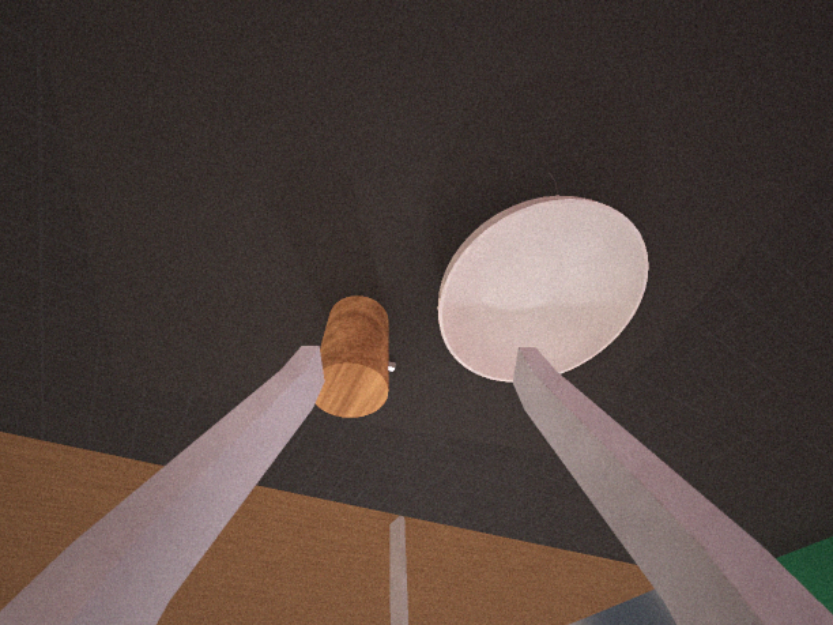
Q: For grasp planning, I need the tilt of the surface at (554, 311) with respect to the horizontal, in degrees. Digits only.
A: 26
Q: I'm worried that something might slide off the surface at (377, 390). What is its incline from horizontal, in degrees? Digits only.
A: 0
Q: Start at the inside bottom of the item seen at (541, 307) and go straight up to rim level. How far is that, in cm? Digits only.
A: 4.4
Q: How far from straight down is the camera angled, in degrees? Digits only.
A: 33
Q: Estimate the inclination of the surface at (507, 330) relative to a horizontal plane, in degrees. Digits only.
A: 27
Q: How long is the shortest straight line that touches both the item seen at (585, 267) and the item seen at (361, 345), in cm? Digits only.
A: 4.4
